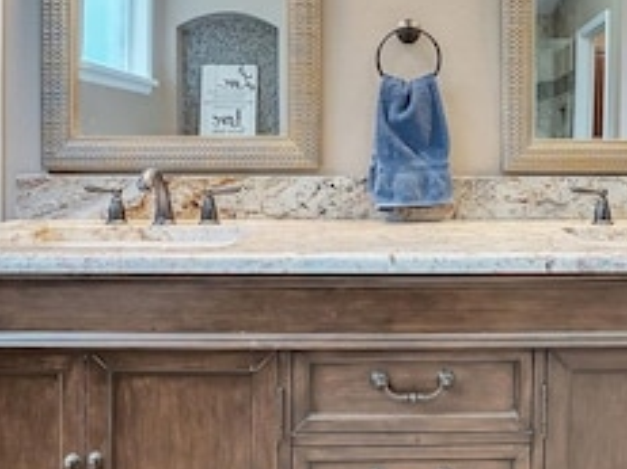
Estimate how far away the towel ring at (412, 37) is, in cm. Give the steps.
Opposite edges: (374, 56), (443, 56)
True size ~ 15.6 cm
Apparent size = 443 - 374 = 69 px
Focal length ~ 810 px
Depth = focal length * true size / apparent size = 810 * 15.6 / 69 = 183.1 cm
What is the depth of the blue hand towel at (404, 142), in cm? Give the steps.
Opposite edges: (403, 77), (411, 208)
True size ~ 28.7 cm
Apparent size = sqrt((411 - 403)**2 + (208 - 77)**2) = 131 px
Depth = focal length * true size / apparent size = 810 * 28.7 / 131 = 177.5 cm
